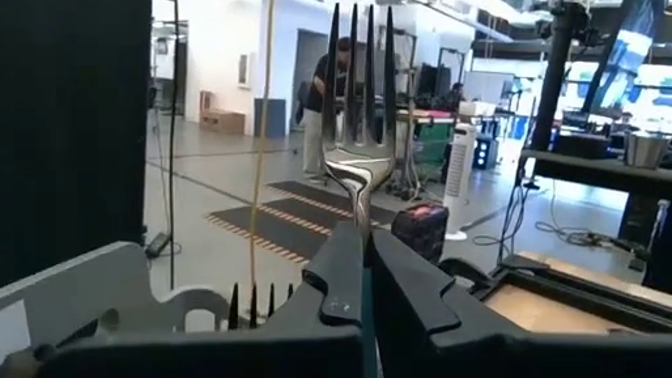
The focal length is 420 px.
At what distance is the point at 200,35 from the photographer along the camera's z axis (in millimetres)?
5419

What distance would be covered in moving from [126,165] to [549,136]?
3.882 ft

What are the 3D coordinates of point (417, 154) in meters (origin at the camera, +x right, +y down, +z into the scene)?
(0.859, -0.360, 4.473)

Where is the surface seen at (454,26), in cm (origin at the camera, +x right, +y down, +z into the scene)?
(137.6, -188.9, 489.1)

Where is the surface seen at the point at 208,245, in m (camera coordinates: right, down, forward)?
(-0.798, 0.351, 2.649)

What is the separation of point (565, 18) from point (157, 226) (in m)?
2.564

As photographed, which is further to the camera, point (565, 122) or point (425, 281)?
point (565, 122)

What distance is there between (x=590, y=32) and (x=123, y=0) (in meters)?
1.238

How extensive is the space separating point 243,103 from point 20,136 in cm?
482.0

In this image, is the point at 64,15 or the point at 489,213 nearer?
the point at 64,15

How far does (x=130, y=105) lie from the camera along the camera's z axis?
1.167 meters

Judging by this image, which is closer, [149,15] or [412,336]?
[412,336]

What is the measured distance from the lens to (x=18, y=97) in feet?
2.963

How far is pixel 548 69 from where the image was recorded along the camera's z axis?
1123 millimetres

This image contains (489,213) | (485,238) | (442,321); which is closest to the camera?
(442,321)

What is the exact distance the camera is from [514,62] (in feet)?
15.306

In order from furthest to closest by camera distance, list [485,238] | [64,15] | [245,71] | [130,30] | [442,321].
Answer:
[245,71] → [485,238] → [130,30] → [64,15] → [442,321]

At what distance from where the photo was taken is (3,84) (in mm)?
869

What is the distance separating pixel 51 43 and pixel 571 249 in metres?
3.352

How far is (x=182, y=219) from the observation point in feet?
9.928

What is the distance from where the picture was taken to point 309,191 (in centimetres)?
404.2

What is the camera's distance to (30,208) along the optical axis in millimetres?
979

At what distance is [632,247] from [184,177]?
12.678ft
